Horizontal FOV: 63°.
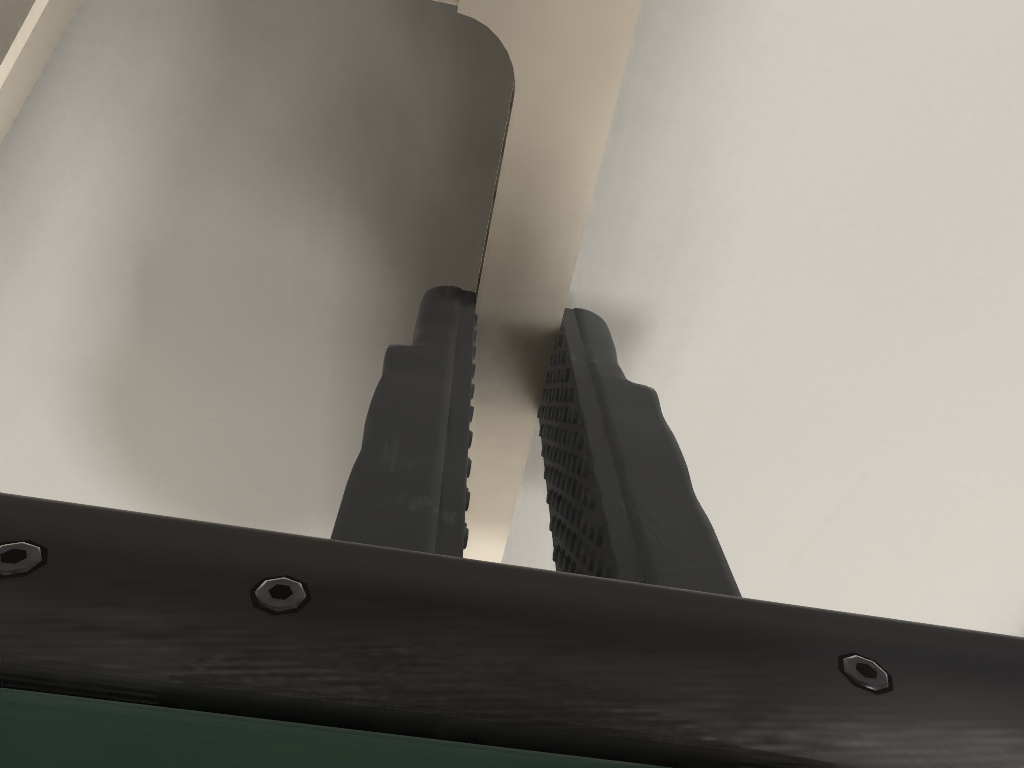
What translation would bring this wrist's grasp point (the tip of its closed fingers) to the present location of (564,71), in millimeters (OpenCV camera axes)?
(10, -46, -41)

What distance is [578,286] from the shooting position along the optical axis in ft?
0.67

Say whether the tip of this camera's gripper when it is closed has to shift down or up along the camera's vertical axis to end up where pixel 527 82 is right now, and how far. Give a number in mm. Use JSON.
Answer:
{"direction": "up", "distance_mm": 45}

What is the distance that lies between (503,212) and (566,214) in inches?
0.47

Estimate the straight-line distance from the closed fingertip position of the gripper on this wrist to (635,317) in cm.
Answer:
4.2

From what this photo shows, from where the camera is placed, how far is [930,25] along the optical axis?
0.565ft

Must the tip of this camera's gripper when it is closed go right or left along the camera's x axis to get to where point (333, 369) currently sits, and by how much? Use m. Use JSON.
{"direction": "left", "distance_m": 0.046}

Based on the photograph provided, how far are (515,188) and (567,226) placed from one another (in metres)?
0.01

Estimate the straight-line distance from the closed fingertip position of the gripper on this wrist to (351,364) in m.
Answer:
0.05

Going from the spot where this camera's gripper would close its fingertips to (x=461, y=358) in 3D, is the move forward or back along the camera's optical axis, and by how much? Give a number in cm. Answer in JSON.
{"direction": "back", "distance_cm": 4.0}

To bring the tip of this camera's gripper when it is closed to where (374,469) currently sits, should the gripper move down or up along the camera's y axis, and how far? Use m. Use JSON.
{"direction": "down", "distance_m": 0.019}

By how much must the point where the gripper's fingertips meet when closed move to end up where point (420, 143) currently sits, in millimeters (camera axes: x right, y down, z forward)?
(-20, -46, 1)

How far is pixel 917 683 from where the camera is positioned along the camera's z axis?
72mm

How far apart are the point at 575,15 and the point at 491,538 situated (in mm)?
120

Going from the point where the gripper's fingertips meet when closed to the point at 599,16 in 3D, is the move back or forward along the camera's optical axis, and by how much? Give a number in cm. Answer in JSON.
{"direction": "back", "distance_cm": 4.6}

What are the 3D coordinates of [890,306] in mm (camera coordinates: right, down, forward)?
(95, -19, 208)

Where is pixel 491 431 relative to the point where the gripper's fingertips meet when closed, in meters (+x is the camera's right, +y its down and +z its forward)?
(-0.004, 0.019, 0.001)

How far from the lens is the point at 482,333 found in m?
0.17

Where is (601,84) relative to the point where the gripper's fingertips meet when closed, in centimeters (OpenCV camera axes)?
(1.7, -4.4, -4.0)

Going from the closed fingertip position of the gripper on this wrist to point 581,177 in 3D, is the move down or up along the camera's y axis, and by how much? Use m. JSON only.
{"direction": "up", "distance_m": 0.030}
